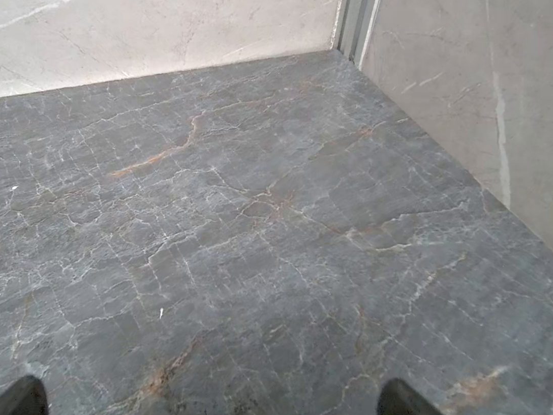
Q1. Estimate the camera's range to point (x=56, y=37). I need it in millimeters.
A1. About 367 mm

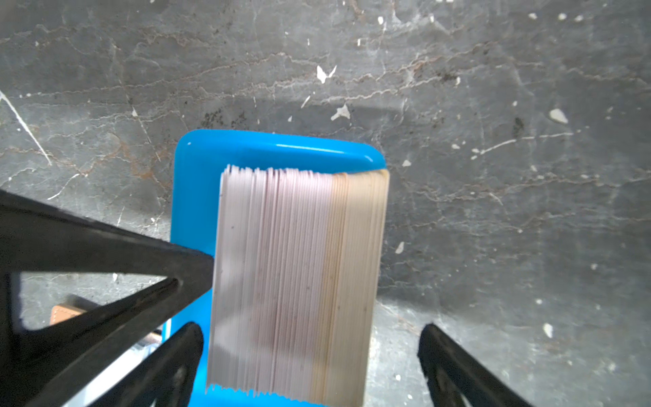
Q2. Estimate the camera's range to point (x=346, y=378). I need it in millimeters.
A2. About 88 mm

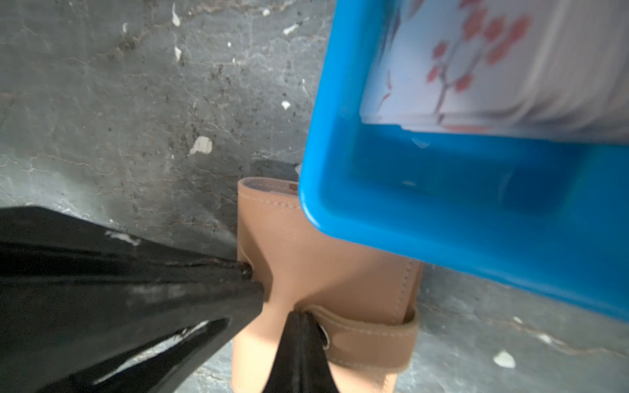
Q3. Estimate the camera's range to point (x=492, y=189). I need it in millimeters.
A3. About 78 mm

